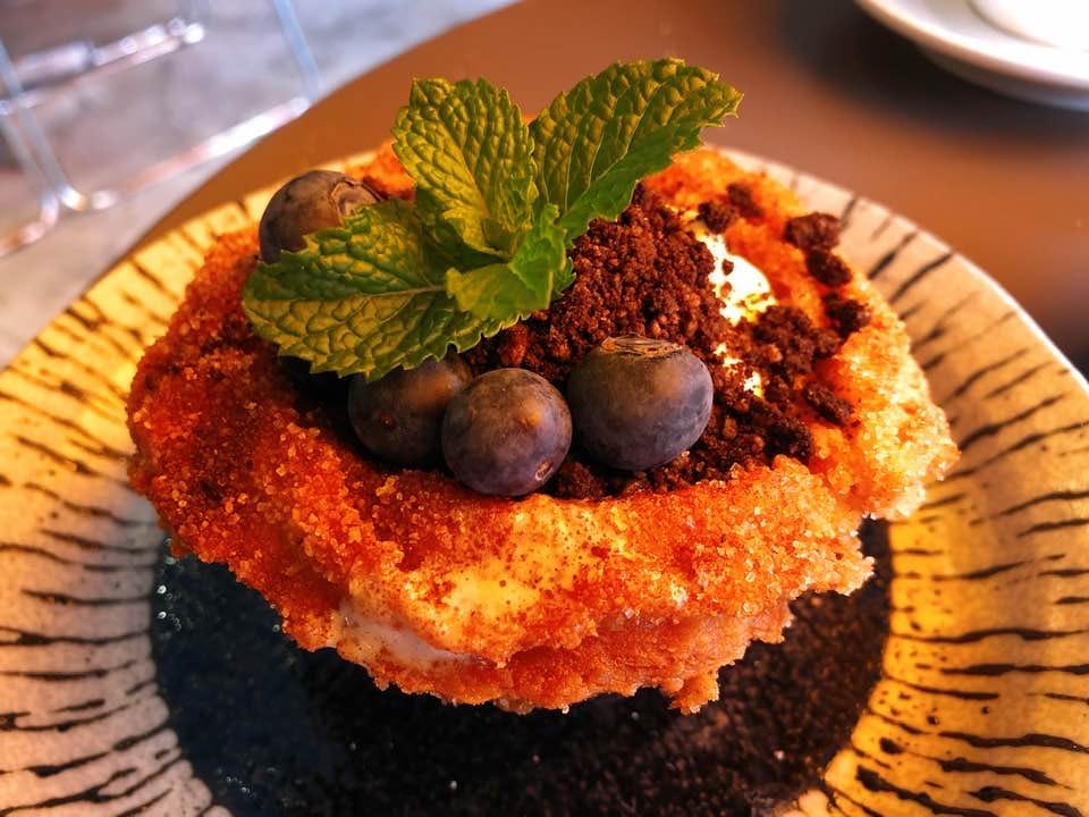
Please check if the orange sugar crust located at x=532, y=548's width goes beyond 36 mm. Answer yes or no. Yes
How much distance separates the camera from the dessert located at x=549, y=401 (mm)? About 166 mm
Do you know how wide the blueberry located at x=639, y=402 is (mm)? About 16 mm
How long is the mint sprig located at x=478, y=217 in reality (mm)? About 59 mm
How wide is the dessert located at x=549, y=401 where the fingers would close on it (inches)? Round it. About 4 in
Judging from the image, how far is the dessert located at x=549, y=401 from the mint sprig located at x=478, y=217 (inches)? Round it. About 1 in
